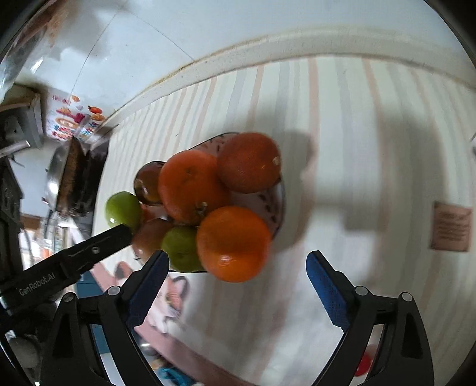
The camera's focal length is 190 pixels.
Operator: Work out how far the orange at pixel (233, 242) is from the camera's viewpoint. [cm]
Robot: 12.9 cm
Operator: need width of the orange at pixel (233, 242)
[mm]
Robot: 58 mm
